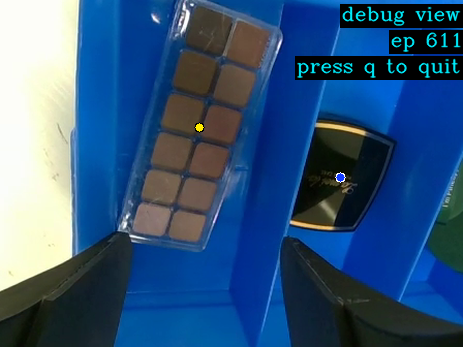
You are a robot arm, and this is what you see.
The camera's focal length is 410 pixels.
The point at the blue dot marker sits 11.3 cm from the gripper's fingertips.
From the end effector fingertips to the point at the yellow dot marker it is 8.2 cm.
